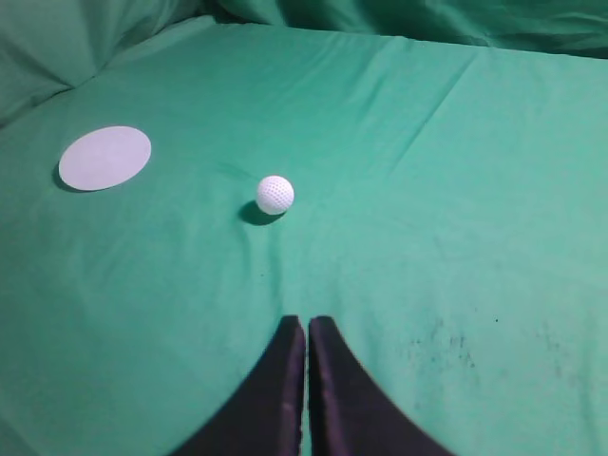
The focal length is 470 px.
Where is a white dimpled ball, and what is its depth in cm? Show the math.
Position in the image: (275, 190)
Edges: (275, 176), (275, 215)
Apparent size = 215 − 176 = 39 px
Actual size ≈ 4.1 cm
Distance = focal length × actual size ÷ apparent size = 470 × 4.1 ÷ 39 = 49.4 cm
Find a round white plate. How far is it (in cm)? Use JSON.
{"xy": [108, 156], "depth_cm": 63.4}
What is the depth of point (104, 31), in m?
0.846
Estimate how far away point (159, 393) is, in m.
0.374
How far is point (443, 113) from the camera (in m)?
0.580
